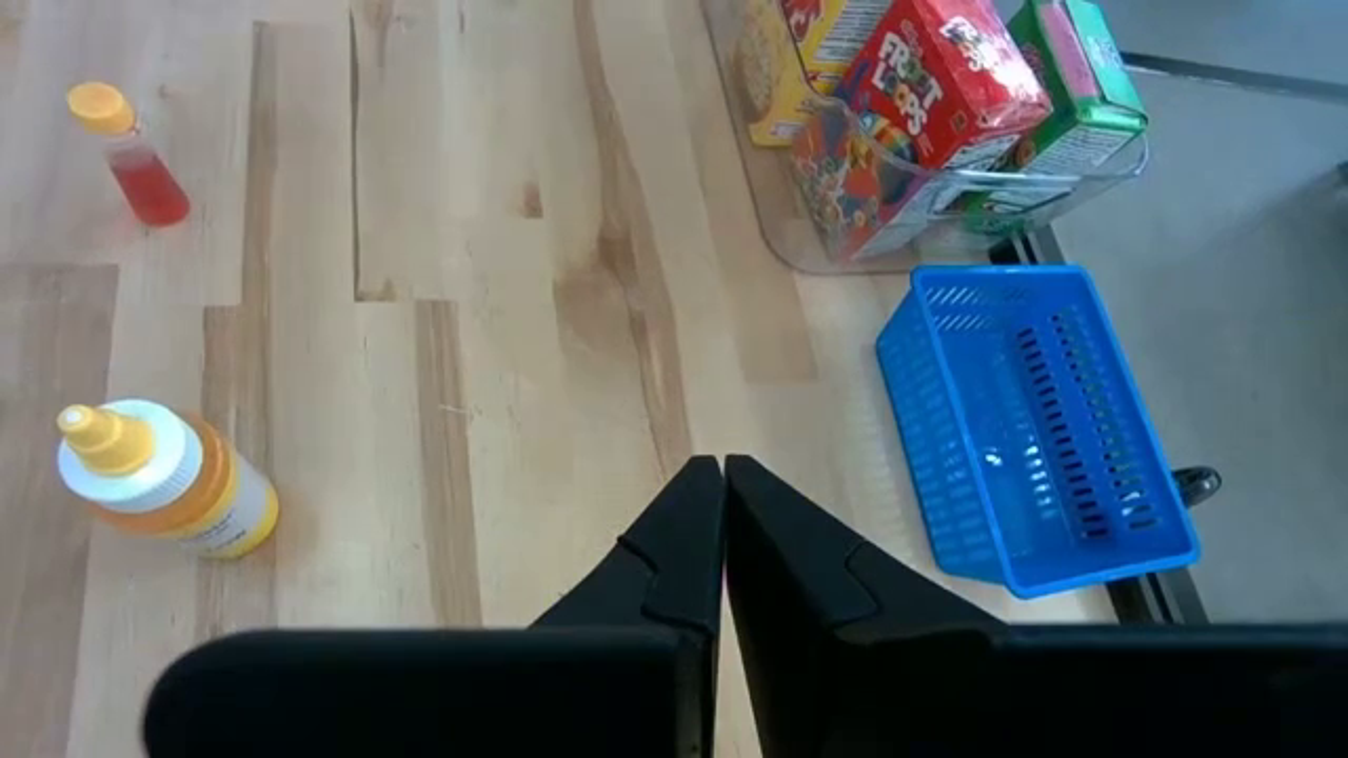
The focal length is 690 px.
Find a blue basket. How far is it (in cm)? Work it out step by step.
Pixel: (1056, 516)
Edges: (908, 457), (1135, 392)
Size in the image = √((1135 − 908)² + (457 − 392)²) = 236 px
Physical size ≈ 11.7 cm
Distance = focal length × physical size / size in the image = 690 × 11.7 / 236 = 34.2 cm
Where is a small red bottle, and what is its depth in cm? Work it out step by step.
Pixel: (152, 190)
Edges: (85, 82), (171, 222)
Size in the image = √((171 − 85)² + (222 − 82)²) = 164 px
Physical size ≈ 6.3 cm
Distance = focal length × physical size / size in the image = 690 × 6.3 / 164 = 26.5 cm
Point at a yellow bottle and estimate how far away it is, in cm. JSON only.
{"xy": [171, 485], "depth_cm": 18.0}
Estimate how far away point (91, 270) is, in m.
0.274
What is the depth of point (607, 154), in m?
0.369
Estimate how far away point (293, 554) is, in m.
0.259
